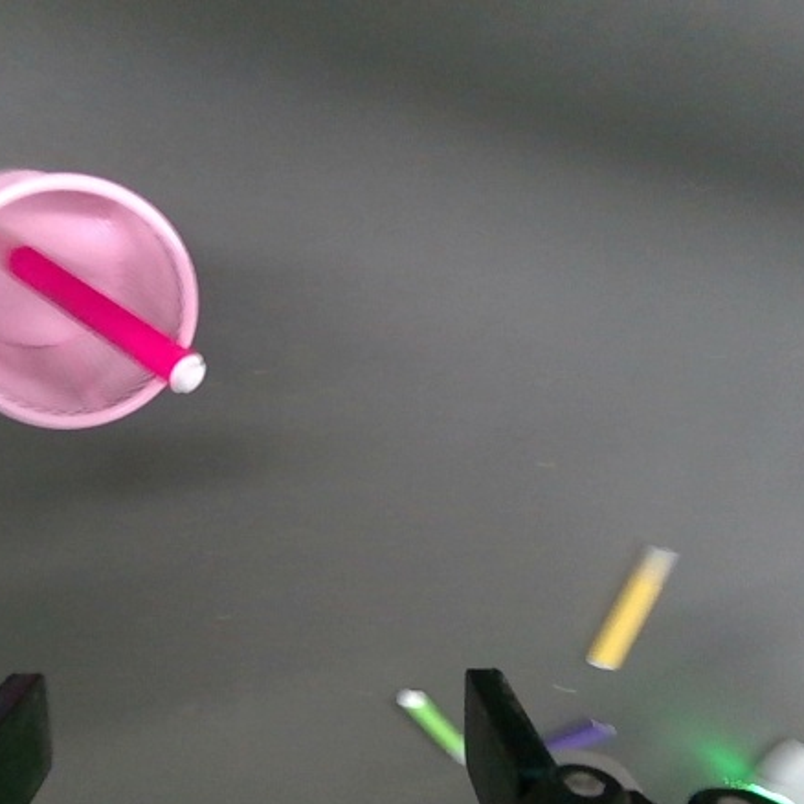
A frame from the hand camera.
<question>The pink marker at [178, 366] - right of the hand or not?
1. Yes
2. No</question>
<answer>2</answer>
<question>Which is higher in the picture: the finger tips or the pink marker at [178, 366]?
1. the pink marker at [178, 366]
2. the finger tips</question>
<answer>1</answer>
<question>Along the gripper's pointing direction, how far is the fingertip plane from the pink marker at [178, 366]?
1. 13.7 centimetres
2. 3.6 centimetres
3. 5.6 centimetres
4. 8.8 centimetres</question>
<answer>4</answer>
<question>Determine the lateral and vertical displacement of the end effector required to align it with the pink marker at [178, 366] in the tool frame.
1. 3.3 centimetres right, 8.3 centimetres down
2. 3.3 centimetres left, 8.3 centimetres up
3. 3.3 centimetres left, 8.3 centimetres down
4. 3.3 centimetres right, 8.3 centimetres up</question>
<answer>2</answer>
